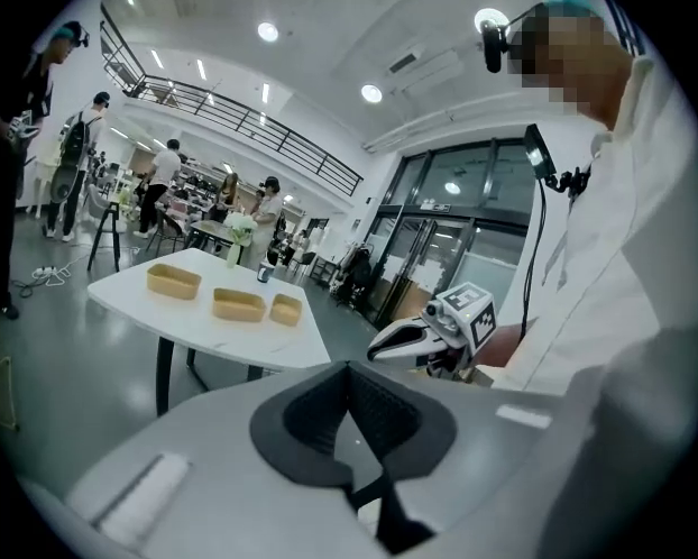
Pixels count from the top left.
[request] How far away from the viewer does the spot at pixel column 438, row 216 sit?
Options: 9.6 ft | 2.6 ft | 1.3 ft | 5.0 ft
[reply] 9.6 ft
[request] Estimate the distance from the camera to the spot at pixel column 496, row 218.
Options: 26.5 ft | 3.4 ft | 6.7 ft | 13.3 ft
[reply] 6.7 ft
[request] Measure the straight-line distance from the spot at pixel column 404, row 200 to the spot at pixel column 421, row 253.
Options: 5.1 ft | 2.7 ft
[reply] 5.1 ft
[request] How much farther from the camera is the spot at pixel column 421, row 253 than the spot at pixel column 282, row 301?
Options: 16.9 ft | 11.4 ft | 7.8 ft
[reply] 7.8 ft
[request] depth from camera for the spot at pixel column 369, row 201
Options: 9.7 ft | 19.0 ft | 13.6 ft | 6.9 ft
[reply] 13.6 ft
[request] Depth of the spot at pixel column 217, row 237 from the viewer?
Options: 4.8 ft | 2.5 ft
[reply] 4.8 ft
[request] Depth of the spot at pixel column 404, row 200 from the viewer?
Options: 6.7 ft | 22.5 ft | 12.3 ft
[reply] 12.3 ft
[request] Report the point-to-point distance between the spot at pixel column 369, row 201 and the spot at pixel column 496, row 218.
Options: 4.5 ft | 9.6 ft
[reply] 9.6 ft
